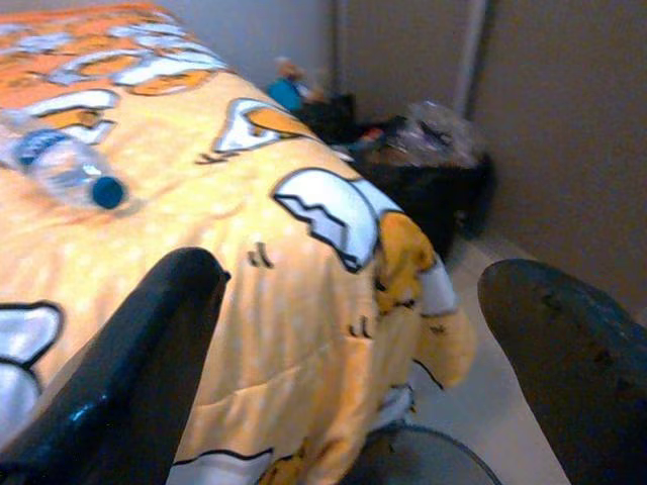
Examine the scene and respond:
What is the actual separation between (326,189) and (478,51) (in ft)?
2.67

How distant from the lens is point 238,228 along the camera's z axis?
364 millimetres

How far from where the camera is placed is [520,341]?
88mm

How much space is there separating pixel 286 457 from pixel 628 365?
41.6cm

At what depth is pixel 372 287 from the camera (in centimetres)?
40.0

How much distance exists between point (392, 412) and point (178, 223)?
15.89 inches

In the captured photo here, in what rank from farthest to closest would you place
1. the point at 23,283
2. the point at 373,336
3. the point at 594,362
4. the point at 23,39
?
1. the point at 23,39
2. the point at 373,336
3. the point at 23,283
4. the point at 594,362

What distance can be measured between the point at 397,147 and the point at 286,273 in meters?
0.81

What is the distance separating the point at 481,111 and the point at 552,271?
1.10 m

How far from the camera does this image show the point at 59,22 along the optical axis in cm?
107.4

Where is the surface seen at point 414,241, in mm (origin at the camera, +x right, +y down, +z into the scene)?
(104, 1, 460)

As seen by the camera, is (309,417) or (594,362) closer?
(594,362)

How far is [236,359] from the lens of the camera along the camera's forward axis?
0.35m

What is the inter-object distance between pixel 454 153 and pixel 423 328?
0.60 meters

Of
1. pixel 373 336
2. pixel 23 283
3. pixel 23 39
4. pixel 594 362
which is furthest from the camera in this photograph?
pixel 23 39

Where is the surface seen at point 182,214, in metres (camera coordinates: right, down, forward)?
(-0.126, -0.024, 0.369)

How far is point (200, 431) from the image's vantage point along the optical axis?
361 millimetres

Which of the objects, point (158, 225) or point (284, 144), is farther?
point (284, 144)

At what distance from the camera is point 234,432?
1.219 feet

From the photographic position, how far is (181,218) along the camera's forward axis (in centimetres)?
36.5

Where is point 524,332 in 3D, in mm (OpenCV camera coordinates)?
(42, 19, 86)

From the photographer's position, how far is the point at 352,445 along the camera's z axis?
0.44 meters

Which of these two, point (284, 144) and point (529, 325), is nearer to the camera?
point (529, 325)
